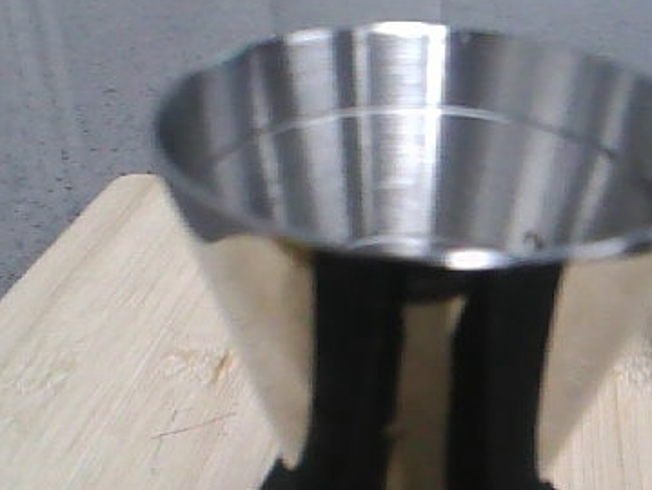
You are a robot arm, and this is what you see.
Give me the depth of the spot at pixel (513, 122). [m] 0.094 meters.
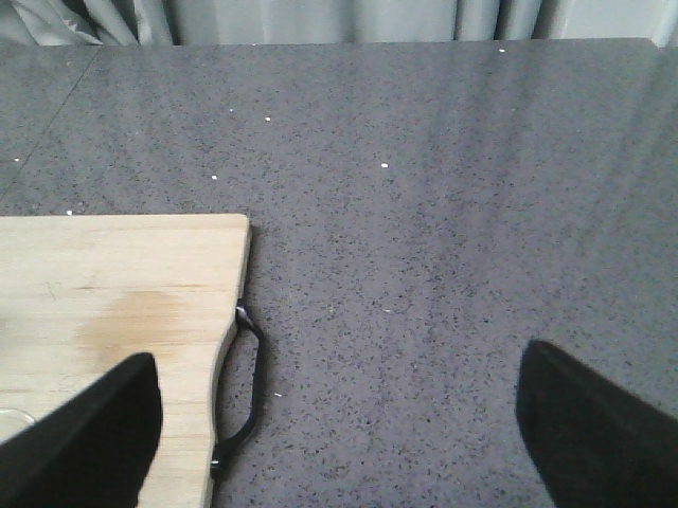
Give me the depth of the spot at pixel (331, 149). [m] 0.488 meters.
